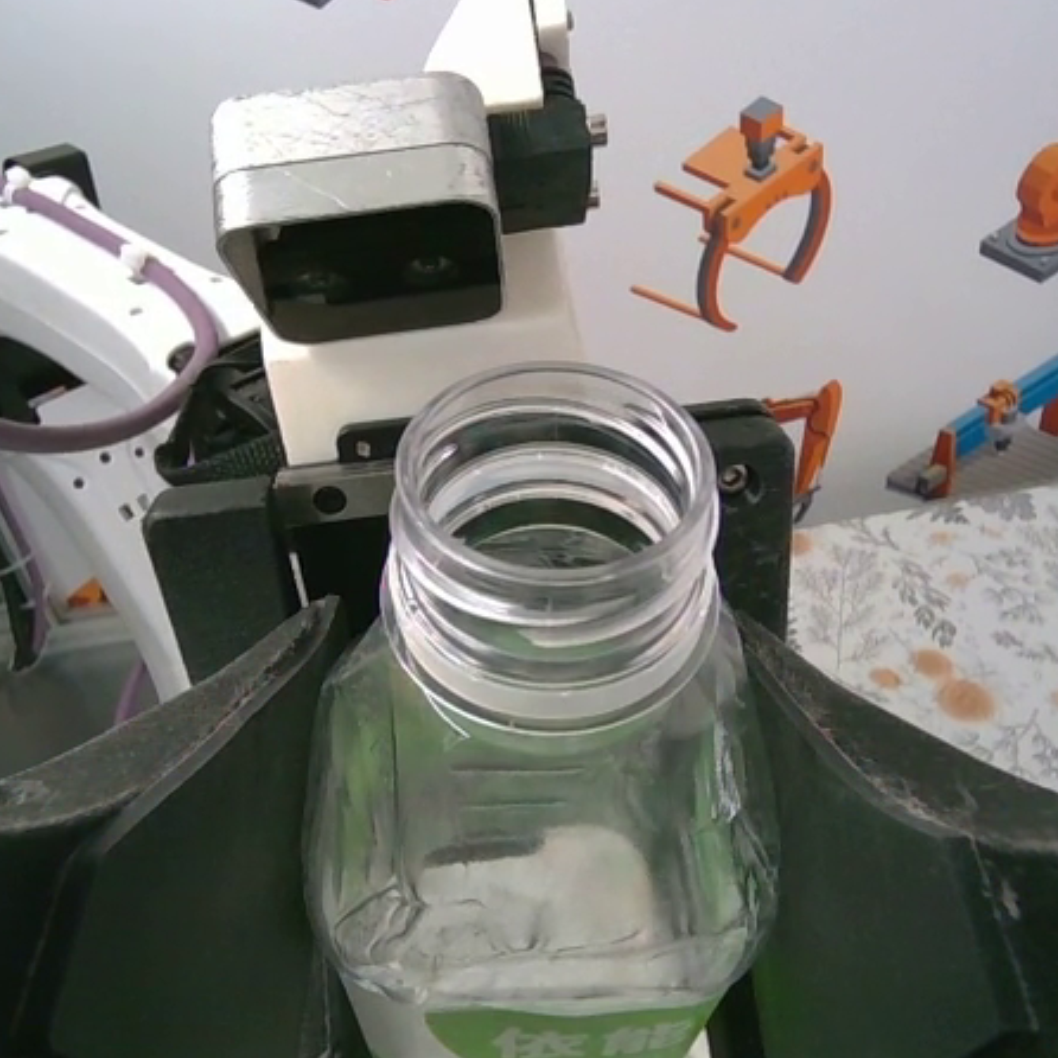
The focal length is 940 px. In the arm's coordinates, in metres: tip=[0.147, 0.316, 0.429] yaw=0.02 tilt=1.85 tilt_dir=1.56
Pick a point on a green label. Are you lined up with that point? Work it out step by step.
Green label: at (508, 1035)
Where the gripper would land if lowered straight down: (532, 628)
Error right in the picture ~ -0.004 m
Error up in the picture ~ -0.055 m
Picture right, in the arm's axes = (cos(yaw), sin(yaw)) = (cos(0.02), sin(0.02)) = (1.000, 0.020)
Picture up, in the arm's axes = (-sin(yaw), cos(yaw)) = (-0.020, 1.000)
Move = error right * picture right + error up * picture up = -0.004 * (1.000, 0.020) + (-0.055) * (-0.020, 1.000) = (-0.003, -0.055) m
New position = tip + move = (0.147, 0.316) + (-0.003, -0.055) = (0.144, 0.261) m
Distance to move = sqrt((-0.003)**2 + (-0.055)**2) = 0.055 m
Lined up (within 0.02 m)? 0.055 >= 0.02, so no
